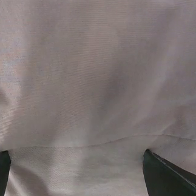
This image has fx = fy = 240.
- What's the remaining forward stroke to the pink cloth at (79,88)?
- 11 mm
